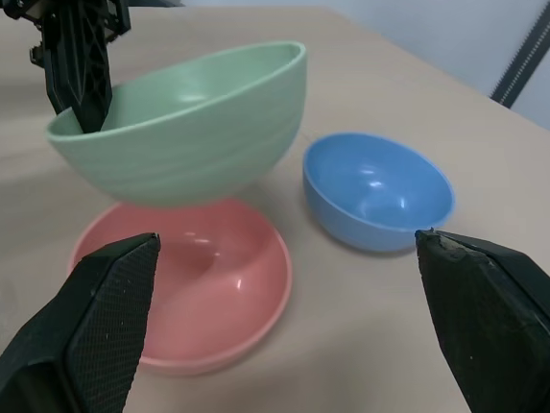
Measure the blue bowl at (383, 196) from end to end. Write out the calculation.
Actual span ≈ 12.1 cm
Endpoints: (303, 176), (451, 213)
Apparent span = √((451 − 303)² + (213 − 176)²) = 153 px
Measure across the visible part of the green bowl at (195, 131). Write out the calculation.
Actual span ≈ 11.2 cm
Endpoints: (75, 169), (305, 98)
Apparent span = √((305 − 75)² + (169 − 98)²) = 241 px
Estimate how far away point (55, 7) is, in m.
0.20
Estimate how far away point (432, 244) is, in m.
0.09
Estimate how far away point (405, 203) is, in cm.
36.3
